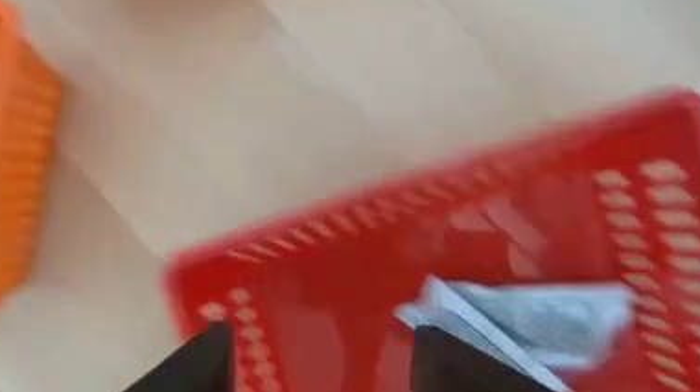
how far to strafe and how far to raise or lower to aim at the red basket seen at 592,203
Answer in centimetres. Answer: 10.3 centimeters right and 0.3 centimeters up.
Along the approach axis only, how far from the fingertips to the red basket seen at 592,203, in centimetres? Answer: Approximately 10.5 centimeters.
